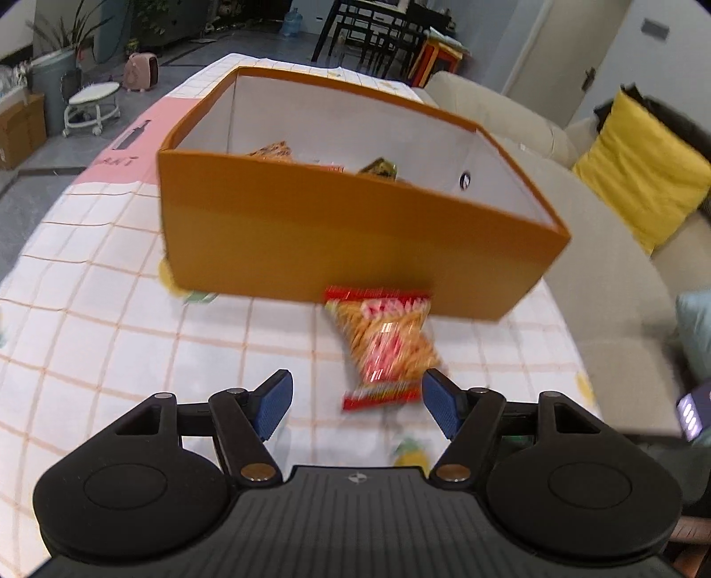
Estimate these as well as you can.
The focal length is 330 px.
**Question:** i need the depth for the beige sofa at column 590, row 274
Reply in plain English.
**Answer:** The depth of the beige sofa at column 590, row 274 is 45.5 cm.

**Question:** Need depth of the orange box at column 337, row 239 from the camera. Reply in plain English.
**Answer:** Measured from the camera, the orange box at column 337, row 239 is 20.0 cm away.

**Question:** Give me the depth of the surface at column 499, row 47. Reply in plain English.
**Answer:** The surface at column 499, row 47 sits 172.5 cm from the camera.

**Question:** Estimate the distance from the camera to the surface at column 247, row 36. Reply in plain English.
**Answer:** The range from the camera to the surface at column 247, row 36 is 287.0 cm.

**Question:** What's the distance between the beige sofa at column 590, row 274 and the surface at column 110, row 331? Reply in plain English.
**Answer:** Measured in 3D, the distance from the beige sofa at column 590, row 274 to the surface at column 110, row 331 is 62.6 cm.

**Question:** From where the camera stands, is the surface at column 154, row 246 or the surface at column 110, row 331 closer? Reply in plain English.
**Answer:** Comparing how far the surface at column 154, row 246 and the surface at column 110, row 331 are from the camera, the nearer is the surface at column 110, row 331.

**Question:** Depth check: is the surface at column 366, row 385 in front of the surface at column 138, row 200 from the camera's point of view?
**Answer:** yes

